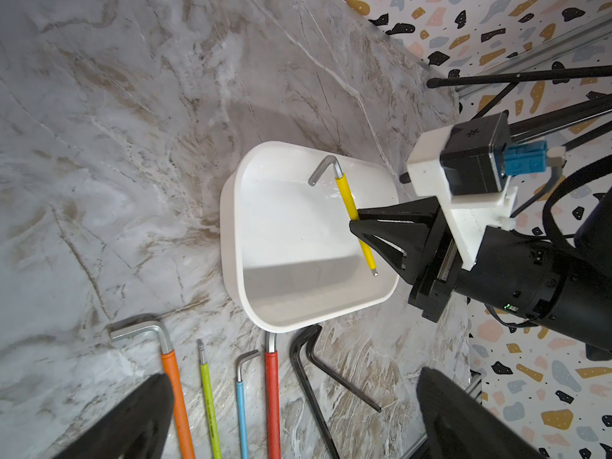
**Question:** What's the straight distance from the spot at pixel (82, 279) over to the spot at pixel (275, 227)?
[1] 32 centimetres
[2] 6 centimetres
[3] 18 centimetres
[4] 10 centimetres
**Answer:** 3

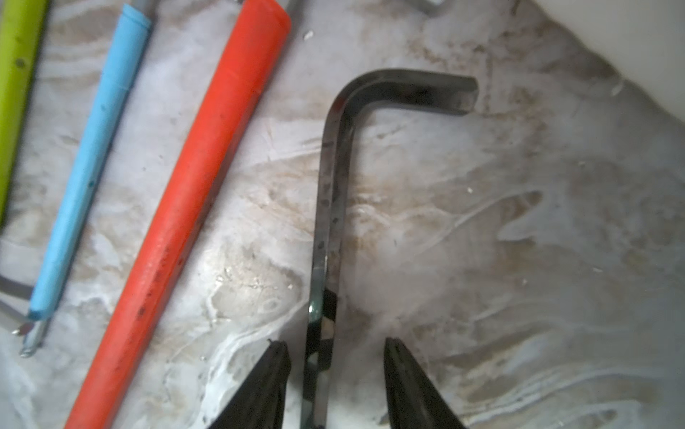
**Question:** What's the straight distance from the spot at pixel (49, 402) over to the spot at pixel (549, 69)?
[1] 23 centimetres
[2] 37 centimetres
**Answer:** 1

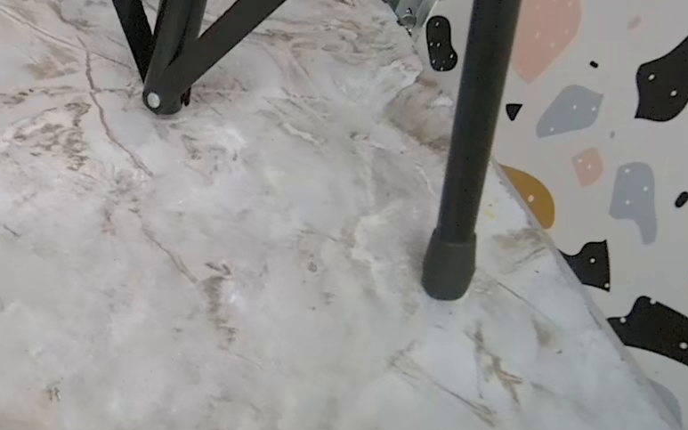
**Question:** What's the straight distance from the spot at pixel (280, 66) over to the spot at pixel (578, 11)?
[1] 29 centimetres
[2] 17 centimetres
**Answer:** 2

